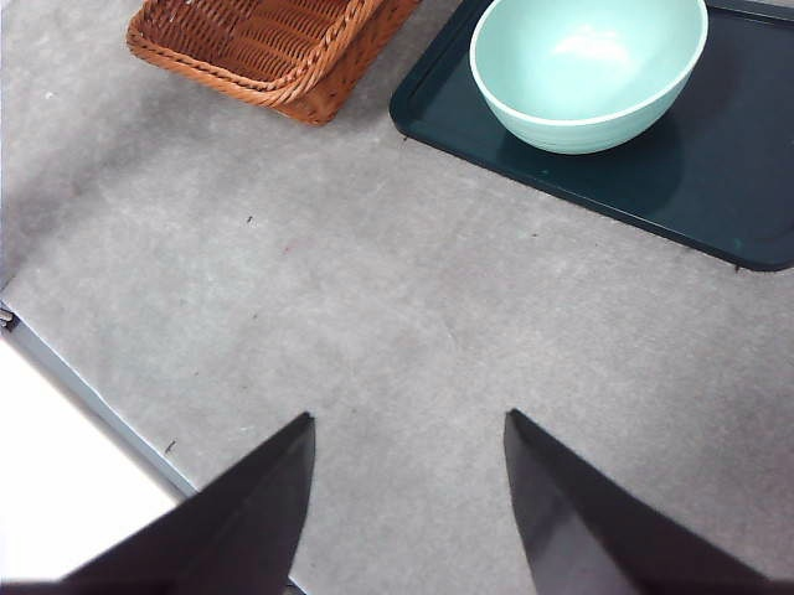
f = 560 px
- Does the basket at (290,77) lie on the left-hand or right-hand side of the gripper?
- Left
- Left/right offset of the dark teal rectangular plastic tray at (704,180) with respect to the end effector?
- Right: 160 millimeters
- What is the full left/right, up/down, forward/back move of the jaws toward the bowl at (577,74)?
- Right: 106 millimeters, up: 74 millimeters, forward: 274 millimeters
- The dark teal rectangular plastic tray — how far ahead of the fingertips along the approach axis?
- 202 millimeters
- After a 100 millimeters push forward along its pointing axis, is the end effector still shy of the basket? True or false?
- True
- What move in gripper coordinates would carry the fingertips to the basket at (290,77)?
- Left: 71 millimeters, up: 73 millimeters, forward: 265 millimeters
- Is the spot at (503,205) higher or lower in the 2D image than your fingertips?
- Higher
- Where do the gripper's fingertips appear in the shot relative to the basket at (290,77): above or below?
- Below
